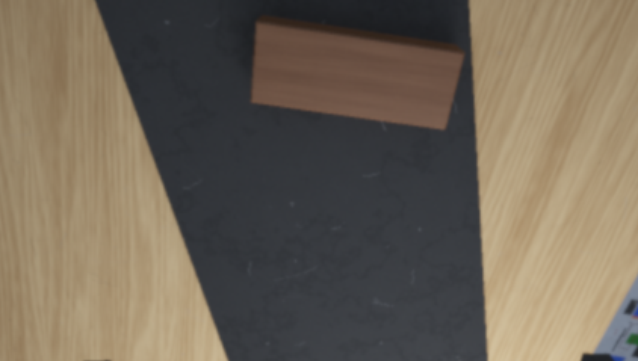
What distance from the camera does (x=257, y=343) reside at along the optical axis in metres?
0.40

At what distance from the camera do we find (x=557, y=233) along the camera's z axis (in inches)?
13.32

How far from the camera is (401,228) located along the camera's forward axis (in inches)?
13.44

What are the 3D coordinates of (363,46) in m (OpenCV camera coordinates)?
(0.025, -0.074, 0.262)

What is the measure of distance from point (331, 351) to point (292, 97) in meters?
0.22

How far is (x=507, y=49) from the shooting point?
0.28 metres

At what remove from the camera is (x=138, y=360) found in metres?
0.41

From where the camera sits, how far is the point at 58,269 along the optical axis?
37.2 cm

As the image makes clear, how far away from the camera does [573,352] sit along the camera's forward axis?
1.271 feet

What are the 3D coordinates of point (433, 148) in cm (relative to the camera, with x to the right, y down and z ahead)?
(7.6, -2.1, 31.3)

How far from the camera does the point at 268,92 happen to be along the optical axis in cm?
27.6
